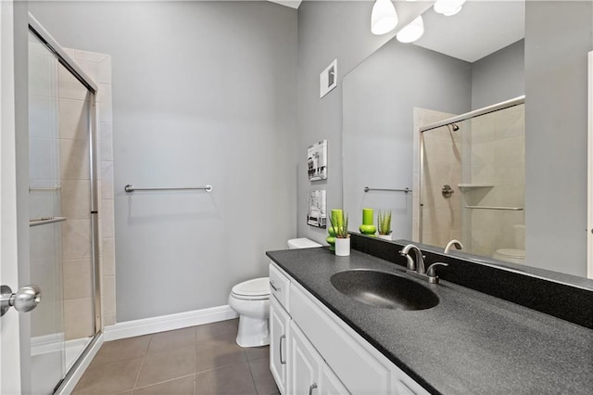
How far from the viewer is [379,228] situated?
4.88 feet

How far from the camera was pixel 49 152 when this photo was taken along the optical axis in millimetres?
1533

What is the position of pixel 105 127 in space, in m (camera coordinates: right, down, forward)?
(-1.44, -0.53, 1.98)

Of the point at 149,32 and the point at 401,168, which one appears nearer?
the point at 401,168

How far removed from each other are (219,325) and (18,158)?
2014 millimetres

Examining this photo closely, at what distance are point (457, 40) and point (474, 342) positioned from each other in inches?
43.0

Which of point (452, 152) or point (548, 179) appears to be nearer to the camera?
point (548, 179)

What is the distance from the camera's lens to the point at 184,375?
5.29 feet

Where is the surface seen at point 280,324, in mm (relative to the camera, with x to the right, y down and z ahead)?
(-82, 642, 1323)

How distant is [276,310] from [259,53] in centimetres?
218

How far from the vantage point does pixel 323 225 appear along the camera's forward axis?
2033mm

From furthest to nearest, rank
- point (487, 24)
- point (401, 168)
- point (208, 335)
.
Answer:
point (208, 335) → point (401, 168) → point (487, 24)

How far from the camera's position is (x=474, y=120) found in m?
0.94

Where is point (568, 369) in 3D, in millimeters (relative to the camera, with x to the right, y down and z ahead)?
(526, 333, 508)

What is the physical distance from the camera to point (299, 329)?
110 centimetres

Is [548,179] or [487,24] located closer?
[548,179]

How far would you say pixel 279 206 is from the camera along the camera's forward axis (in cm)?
249

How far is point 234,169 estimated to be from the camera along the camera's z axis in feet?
7.66

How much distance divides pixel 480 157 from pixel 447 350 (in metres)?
0.66

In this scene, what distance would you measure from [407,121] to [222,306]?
6.73ft

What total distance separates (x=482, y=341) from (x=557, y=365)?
12cm

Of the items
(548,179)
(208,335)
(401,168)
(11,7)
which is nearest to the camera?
(11,7)

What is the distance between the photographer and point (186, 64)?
7.16ft
